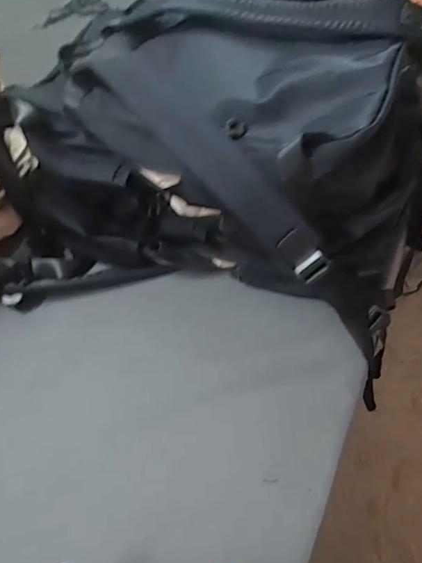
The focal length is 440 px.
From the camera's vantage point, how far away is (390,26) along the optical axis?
0.49 m

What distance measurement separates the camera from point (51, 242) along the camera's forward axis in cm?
69.6

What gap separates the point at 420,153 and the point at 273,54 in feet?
0.77

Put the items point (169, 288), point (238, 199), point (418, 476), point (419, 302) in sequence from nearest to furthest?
point (238, 199), point (169, 288), point (418, 476), point (419, 302)

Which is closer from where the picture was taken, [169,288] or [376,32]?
[376,32]

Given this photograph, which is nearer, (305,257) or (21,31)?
(305,257)

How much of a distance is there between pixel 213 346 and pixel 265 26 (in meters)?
0.38

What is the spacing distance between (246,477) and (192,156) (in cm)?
33.4

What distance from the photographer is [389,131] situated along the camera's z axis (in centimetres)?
48.6

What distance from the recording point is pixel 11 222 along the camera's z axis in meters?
0.77

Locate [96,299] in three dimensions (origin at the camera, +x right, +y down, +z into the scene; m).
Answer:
(-0.158, 0.030, 0.666)

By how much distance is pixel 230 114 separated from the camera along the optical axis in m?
0.45

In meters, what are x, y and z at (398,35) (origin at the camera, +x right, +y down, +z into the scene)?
(0.207, -0.268, 0.488)

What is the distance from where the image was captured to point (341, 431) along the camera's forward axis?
475 millimetres

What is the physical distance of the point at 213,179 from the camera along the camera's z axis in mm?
420

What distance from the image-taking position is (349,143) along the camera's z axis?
1.280ft

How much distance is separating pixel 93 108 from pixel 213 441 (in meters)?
0.38

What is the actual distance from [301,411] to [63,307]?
37.0 centimetres

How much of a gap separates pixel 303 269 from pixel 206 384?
20.1 cm

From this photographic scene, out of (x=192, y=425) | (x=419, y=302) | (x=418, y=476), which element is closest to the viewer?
(x=192, y=425)

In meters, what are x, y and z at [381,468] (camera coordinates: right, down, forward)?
(0.499, 0.552, 1.194)

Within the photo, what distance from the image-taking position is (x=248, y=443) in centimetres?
48.6

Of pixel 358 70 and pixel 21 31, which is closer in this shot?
pixel 358 70
